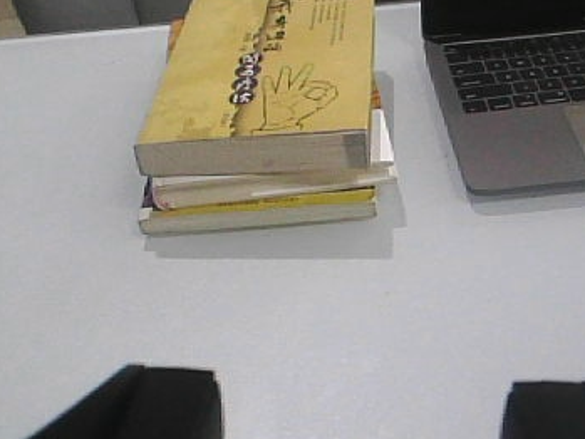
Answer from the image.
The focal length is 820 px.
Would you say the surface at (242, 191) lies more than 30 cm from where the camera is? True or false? true
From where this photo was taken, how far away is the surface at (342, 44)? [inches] Somewhere near 22.6 in.
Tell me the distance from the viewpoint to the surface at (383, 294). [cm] It's 48.0 cm away.
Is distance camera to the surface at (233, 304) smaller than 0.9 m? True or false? true
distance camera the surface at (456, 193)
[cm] Close to 54.2 cm.
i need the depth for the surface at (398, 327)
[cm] That's 45.8 cm.
